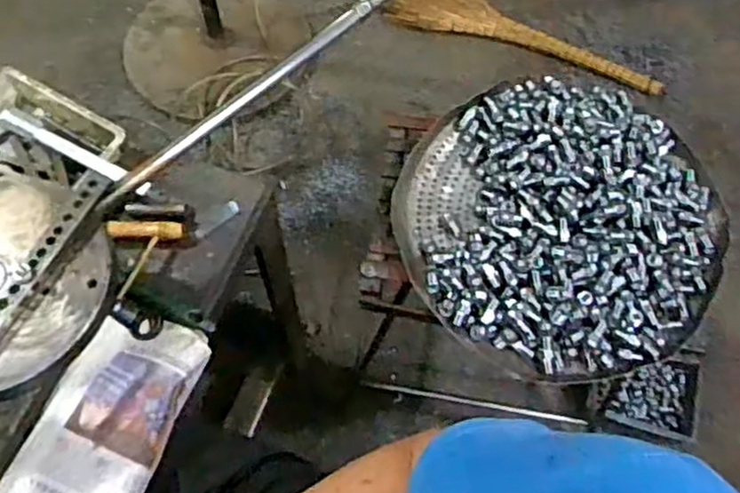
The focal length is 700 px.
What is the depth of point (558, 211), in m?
0.811
